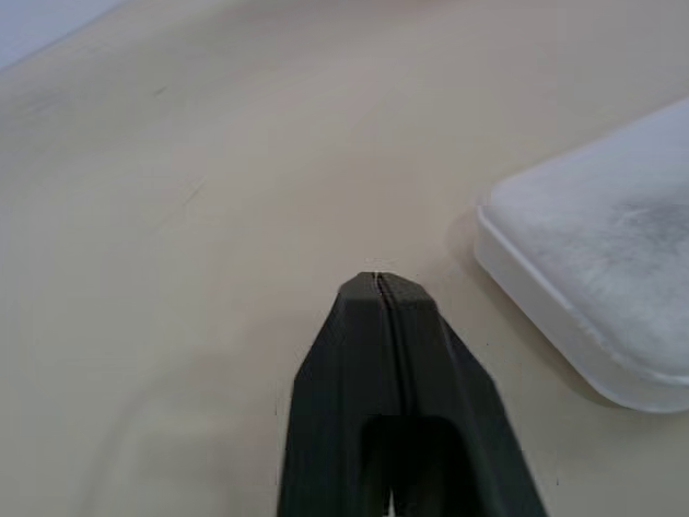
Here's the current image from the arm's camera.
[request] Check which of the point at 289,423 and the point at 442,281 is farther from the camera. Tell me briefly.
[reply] the point at 442,281
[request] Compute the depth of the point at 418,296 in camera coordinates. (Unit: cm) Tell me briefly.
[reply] Approximately 7.7 cm.
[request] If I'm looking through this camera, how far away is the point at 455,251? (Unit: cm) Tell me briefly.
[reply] Depth: 13.2 cm.
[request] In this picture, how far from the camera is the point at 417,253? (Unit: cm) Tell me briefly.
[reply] Approximately 13.5 cm.
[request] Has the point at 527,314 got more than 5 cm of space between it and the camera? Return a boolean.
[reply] true
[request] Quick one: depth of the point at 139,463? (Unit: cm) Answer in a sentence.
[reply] That's 11.4 cm.
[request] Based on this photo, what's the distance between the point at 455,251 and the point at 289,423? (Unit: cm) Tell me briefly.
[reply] 8.7 cm
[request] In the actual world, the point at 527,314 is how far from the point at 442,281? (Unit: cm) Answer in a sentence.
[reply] It's about 2.6 cm.
